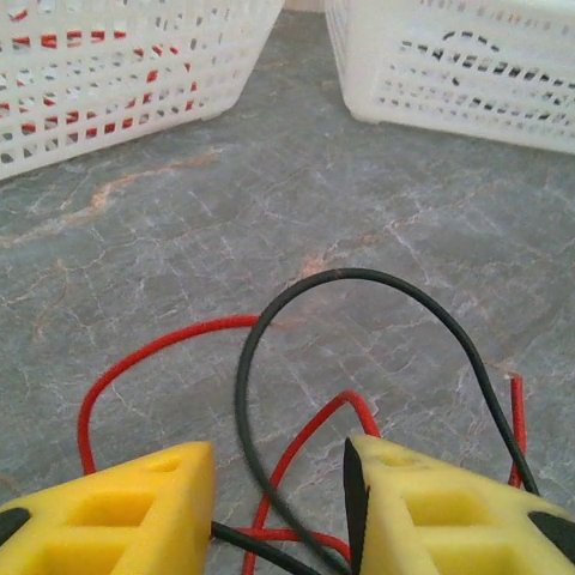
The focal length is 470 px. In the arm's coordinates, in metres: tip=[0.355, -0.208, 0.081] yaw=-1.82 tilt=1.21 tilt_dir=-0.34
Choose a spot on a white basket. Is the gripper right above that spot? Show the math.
White basket: at (556, 74)
Where the gripper would land: (232, 551)
Offset right in the image ≈ 0.177 m
Offset up in the image ≈ 0.257 m
Image right, in the arm's axes = (cos(yaw), sin(yaw)) = (cos(-1.82), sin(-1.82)) = (-0.247, -0.969)
Image up, in the arm's axes = (-sin(yaw), cos(yaw)) = (0.969, -0.247)
Move = offset right * image right + offset up * image up = 0.177 * (-0.247, -0.969) + 0.257 * (0.969, -0.247) = (0.205, -0.235) m
New position = tip + move = (0.355, -0.208) + (0.205, -0.235) = (0.560, -0.443) m
Length of the move = sqrt(0.205^2 + (-0.235)^2) = 0.312 m
Lined up (within 0.02 m)? 0.312 >= 0.02, so no
